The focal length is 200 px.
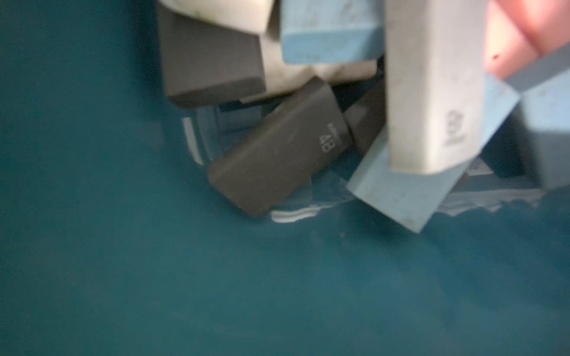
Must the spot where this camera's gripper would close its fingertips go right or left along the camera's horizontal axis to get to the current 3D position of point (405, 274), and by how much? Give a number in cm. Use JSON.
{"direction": "right", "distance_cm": 3.6}

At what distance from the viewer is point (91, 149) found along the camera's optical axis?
4.2cm

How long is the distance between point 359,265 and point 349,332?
0.067 feet

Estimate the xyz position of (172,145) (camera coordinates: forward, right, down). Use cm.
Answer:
(6.2, -3.4, -0.9)

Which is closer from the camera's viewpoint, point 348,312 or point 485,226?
point 348,312

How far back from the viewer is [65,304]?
0.032 m

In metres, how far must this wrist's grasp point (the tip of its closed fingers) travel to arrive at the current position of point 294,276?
0.043

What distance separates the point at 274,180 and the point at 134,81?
0.045 metres

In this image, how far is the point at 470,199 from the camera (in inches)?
3.00

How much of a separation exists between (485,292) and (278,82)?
3.02 inches

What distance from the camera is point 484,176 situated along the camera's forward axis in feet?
0.245

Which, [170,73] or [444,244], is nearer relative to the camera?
[170,73]

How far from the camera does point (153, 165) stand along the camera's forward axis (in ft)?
0.182

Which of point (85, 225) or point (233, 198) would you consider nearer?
point (85, 225)

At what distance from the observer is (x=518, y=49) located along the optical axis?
57 millimetres

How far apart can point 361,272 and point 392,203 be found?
2.2 centimetres

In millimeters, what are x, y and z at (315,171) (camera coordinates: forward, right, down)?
(64, 11, -1)

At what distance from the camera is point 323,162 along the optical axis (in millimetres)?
63

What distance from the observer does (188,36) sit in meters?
0.046

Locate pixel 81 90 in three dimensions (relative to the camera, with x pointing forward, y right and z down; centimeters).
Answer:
(4.1, -4.1, -1.6)

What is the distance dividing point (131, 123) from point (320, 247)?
0.065 metres

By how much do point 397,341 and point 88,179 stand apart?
2.86 inches

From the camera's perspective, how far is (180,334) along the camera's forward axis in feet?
0.133

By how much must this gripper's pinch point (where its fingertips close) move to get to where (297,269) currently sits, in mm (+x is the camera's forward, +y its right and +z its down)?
(-34, 5, -23)
